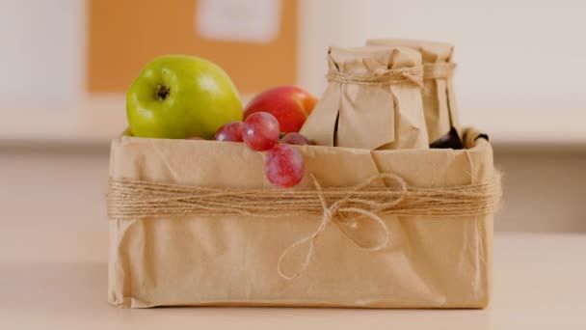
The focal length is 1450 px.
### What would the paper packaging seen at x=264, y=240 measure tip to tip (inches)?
10.0 inches

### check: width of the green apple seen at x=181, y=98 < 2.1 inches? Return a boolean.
false

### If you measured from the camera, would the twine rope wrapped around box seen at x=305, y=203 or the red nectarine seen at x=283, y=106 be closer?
the twine rope wrapped around box

